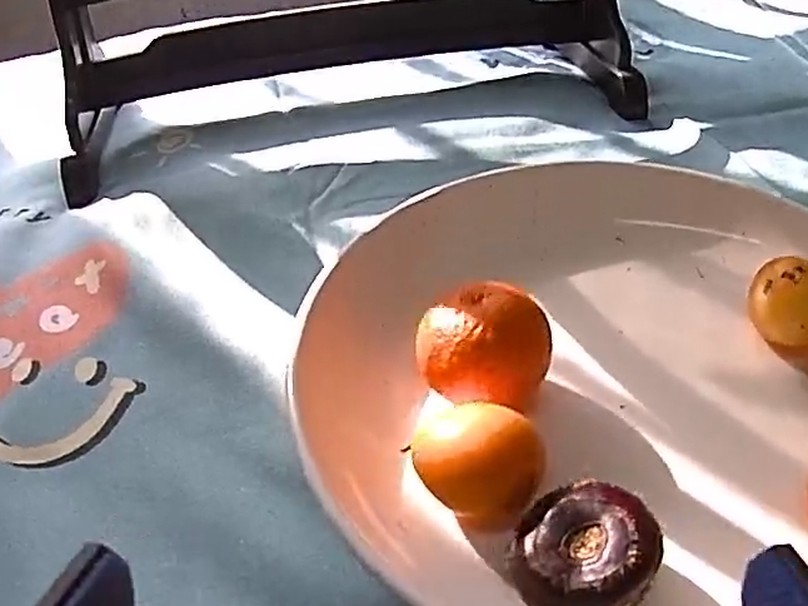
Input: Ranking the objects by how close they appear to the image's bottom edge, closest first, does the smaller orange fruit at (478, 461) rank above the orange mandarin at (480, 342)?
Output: Yes
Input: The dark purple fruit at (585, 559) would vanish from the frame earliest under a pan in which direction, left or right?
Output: Left
